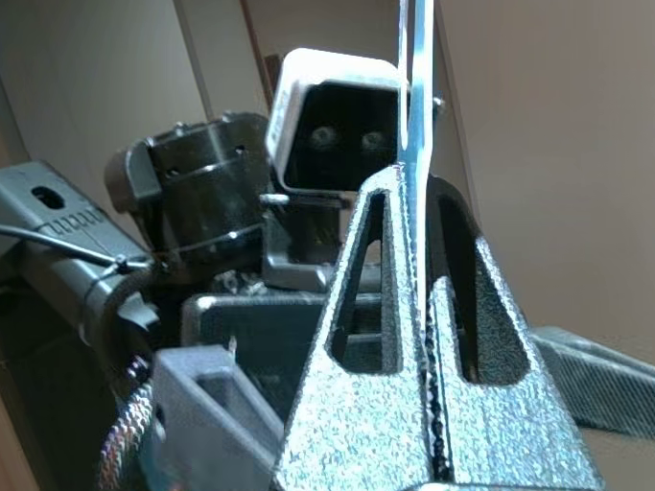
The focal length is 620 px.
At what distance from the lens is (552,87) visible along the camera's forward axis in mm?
614

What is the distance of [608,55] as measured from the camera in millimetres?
499

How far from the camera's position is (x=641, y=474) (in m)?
0.66

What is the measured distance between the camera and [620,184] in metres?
0.54

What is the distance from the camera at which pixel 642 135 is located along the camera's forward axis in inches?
18.96

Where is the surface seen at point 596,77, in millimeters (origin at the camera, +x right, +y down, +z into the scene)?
(235, -147, 526)

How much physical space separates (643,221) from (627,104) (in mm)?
102

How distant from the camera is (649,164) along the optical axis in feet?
1.59

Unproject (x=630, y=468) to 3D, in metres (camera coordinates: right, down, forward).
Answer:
(0.337, 0.248, 0.682)

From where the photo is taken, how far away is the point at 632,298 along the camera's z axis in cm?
57.8

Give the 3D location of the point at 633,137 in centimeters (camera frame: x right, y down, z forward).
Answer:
(25.1, -8.9, 49.5)

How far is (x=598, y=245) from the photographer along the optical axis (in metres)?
0.62

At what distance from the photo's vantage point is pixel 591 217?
2.035ft
